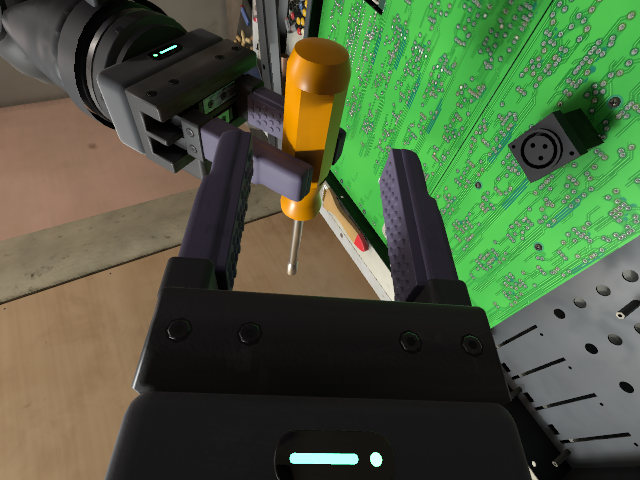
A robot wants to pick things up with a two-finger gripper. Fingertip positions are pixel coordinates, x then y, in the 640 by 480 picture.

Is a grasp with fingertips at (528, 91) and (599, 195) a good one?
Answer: Yes

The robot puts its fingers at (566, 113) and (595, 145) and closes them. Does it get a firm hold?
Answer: No

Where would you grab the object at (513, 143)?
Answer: [[538, 105], [586, 179]]

